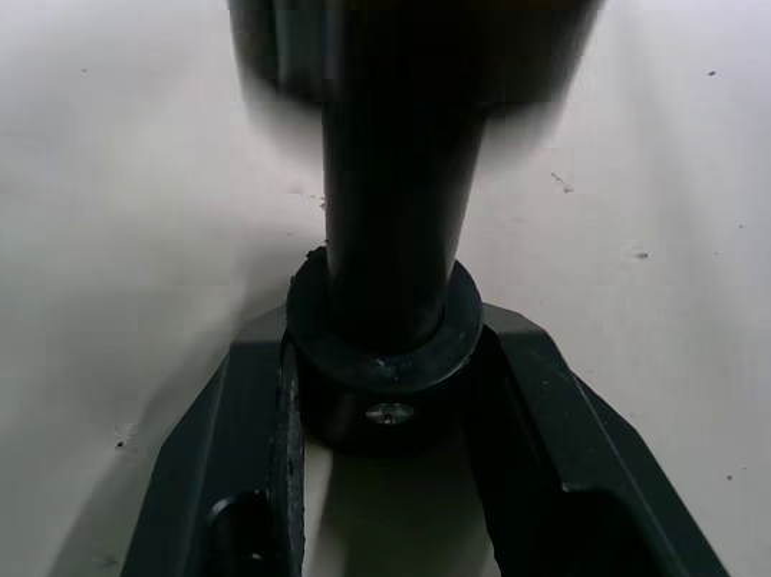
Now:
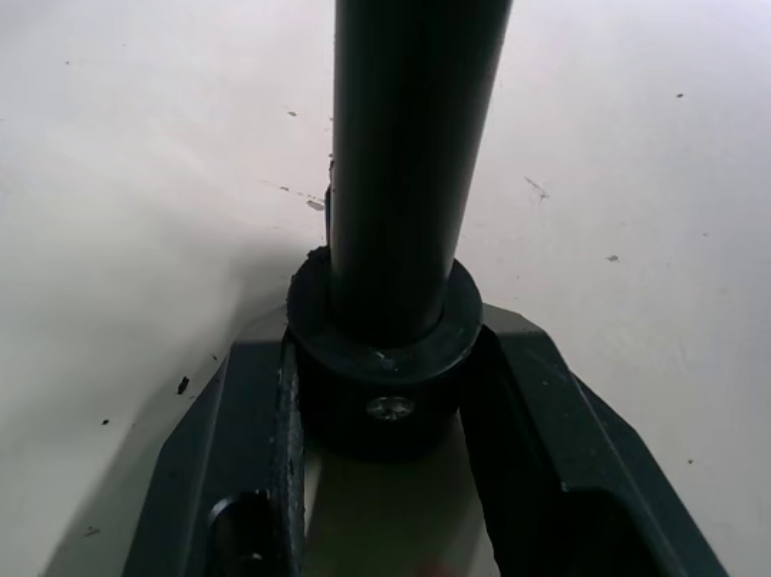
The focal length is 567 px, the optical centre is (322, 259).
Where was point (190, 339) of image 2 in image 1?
[190, 336]
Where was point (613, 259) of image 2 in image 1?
[643, 256]
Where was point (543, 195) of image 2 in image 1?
[567, 190]
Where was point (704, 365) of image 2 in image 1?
[740, 370]
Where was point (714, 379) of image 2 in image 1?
[751, 386]
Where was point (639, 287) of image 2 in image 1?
[669, 286]
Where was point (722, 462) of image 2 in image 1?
[760, 478]
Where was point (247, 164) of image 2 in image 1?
[256, 156]
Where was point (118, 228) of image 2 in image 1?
[122, 222]
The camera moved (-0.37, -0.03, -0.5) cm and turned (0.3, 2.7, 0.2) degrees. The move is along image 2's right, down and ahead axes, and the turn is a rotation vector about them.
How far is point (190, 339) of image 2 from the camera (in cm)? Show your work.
Same point in image 1: (190, 336)
Lens distortion: small
Without the rotation = (190, 336) rotated by (-0.3, -2.7, -0.2) degrees = (162, 340)
Parallax in x = 162 − 190 = -28 px
Pixels from centre = 162 − 322 = -160 px
Depth = (focal length × move right − pixels from centre × move ahead) / parallax = (567 × (-0.37) − (-160) × (-0.5)) / (-28) = (-209.79 − 80) / (-28) = -289.79 / (-28) = 10.3 cm
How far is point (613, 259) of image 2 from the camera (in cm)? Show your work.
Same point in image 1: (643, 256)
Lens distortion: small
Without the rotation = (643, 256) rotated by (-0.3, -2.7, -0.2) degrees = (609, 258)
Parallax in x = 609 − 613 = -4 px, too small to triangulate
Depth by eye ≈ 12.6 cm
